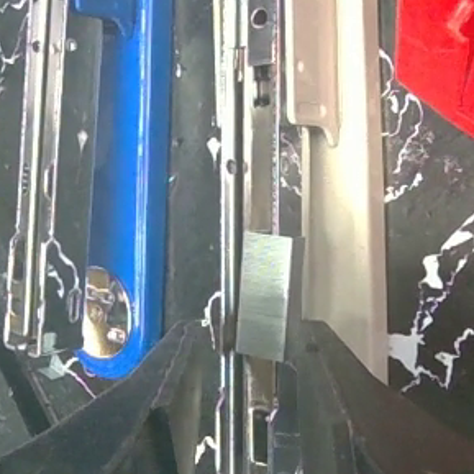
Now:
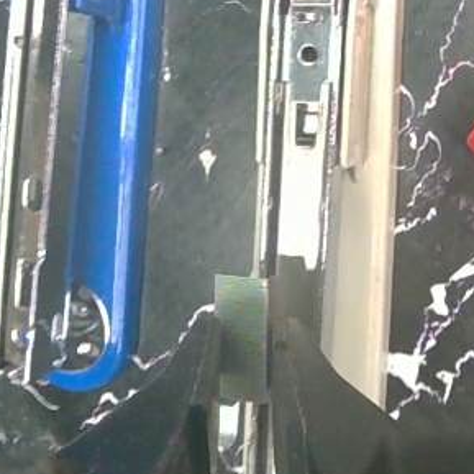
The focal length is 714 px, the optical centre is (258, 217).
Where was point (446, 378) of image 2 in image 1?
[446, 359]
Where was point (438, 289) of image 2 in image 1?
[431, 260]
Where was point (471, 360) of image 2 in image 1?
[470, 338]
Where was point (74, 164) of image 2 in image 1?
[87, 154]
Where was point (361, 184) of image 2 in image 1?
[338, 150]
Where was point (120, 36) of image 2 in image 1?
[131, 38]
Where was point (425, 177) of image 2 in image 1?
[409, 142]
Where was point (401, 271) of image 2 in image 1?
[393, 243]
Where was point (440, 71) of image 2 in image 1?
hidden
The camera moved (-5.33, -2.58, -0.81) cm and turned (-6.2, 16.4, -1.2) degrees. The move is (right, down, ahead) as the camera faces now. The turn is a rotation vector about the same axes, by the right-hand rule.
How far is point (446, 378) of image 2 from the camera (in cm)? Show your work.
Same point in image 1: (446, 359)
Lens distortion: small
With the camera's turn undone = (446, 359) rotated by (6.2, -16.4, 1.2) degrees = (234, 278)
Disparity in x = 234 - 446 = -212 px
Pixels from centre = 234 - 258 = -24 px
Depth = (focal length * move right - pixels from centre * move ahead) / disparity = (714 * (-5.33) - (-24) * (-0.81)) / (-212) = (-3805.62 - 19.44) / (-212) = -3825.06 / (-212) = 18.0 cm
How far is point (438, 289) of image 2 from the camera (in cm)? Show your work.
Same point in image 1: (431, 260)
Lens distortion: small
With the camera's turn undone = (431, 260) rotated by (6.2, -16.4, 1.2) degrees = (223, 183)
Disparity in x = 223 - 438 = -215 px
Pixels from centre = 223 - 258 = -35 px
Depth = (focal length * move right - pixels from centre * move ahead) / disparity = (714 * (-5.33) - (-35) * (-0.81)) / (-215) = (-3805.62 - 28.35) / (-215) = -3833.97 / (-215) = 17.8 cm
